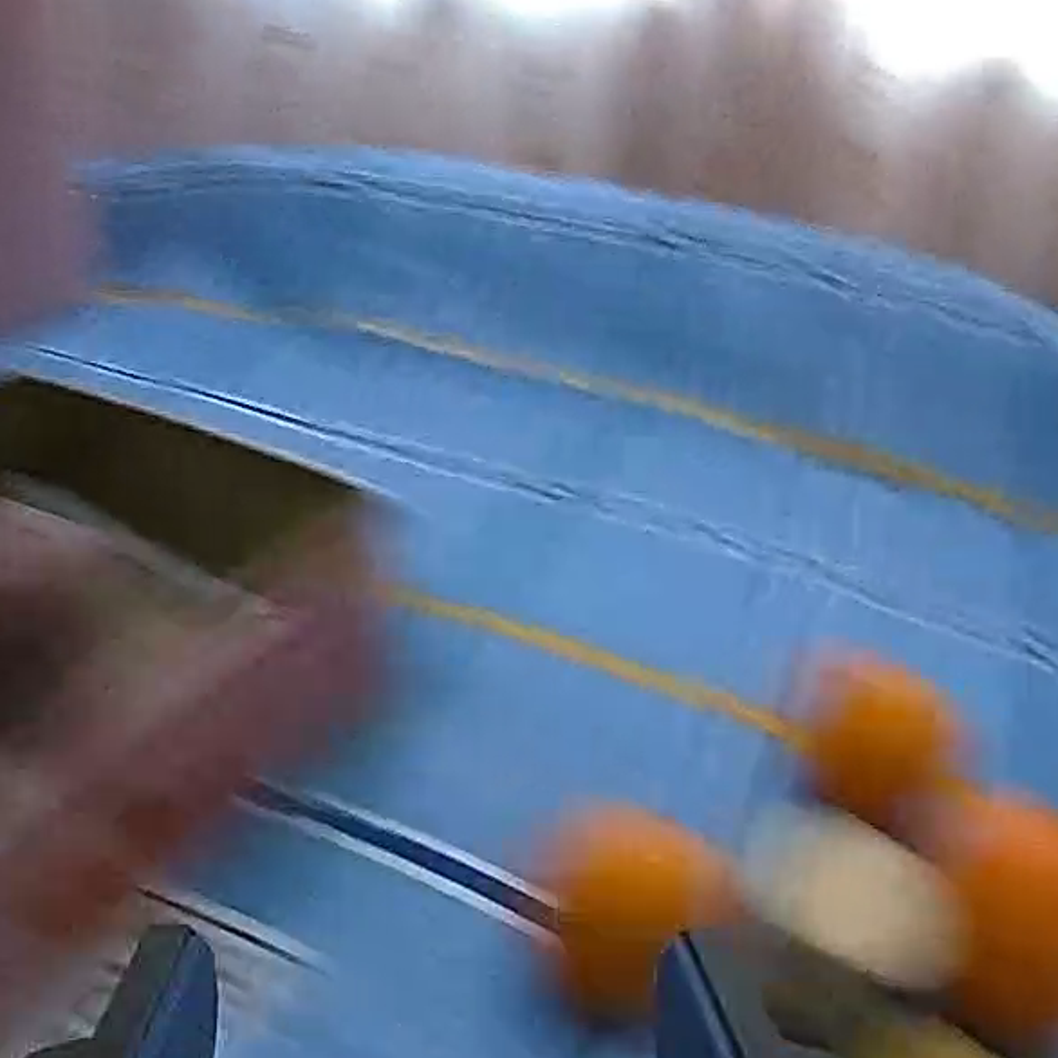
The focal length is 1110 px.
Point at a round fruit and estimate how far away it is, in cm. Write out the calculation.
Position in the image: (631, 876)
Edges: (558, 977), (680, 827)
Size in pixels = √((680 − 558)² + (977 − 827)²) = 193 px
True size ≈ 3.3 cm
Depth = focal length × true size ÷ size in pixels = 1110 × 3.3 ÷ 193 = 19.0 cm
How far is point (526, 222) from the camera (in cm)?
43.6
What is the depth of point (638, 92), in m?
1.287
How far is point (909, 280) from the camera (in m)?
0.384
